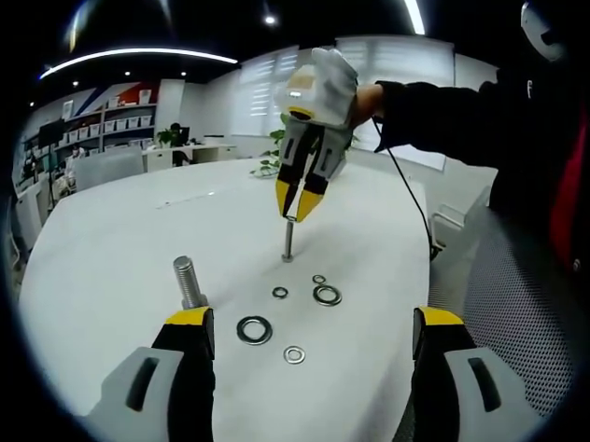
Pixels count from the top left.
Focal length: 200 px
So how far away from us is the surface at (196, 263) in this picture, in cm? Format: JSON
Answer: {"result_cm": 25.4}
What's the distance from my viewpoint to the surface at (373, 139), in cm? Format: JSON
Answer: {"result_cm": 224.3}
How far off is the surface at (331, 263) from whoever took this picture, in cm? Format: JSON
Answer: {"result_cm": 29.5}
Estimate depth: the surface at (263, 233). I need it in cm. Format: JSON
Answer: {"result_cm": 36.3}
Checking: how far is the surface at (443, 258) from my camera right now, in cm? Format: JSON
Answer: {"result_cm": 28.8}
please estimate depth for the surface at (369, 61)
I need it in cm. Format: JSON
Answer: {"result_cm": 187.1}
